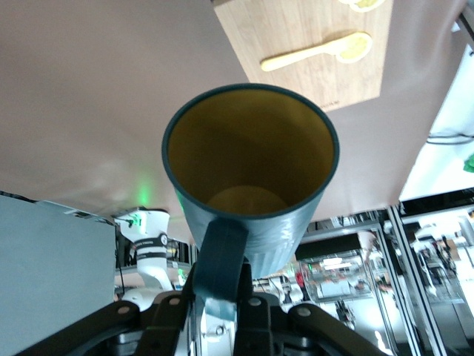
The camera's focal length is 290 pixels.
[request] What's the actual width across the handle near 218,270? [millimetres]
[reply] 18
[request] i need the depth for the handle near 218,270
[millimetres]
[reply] 115
